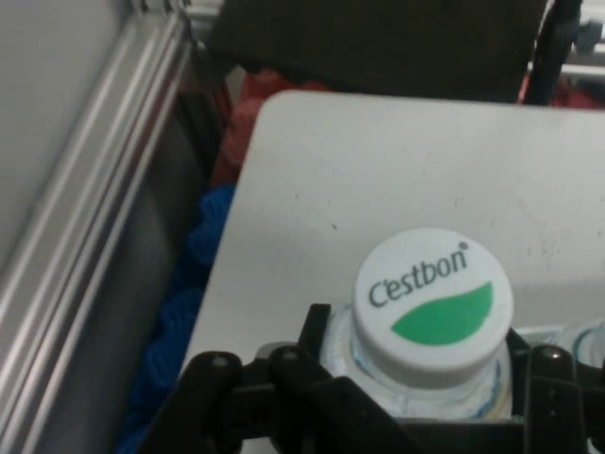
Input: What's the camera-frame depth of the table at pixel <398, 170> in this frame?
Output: approx. 481 mm
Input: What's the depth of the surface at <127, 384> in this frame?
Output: approx. 658 mm
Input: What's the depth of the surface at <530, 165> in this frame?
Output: approx. 468 mm
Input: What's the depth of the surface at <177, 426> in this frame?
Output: approx. 107 mm
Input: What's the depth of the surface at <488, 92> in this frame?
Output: approx. 511 mm
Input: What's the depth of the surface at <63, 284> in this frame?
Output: approx. 469 mm
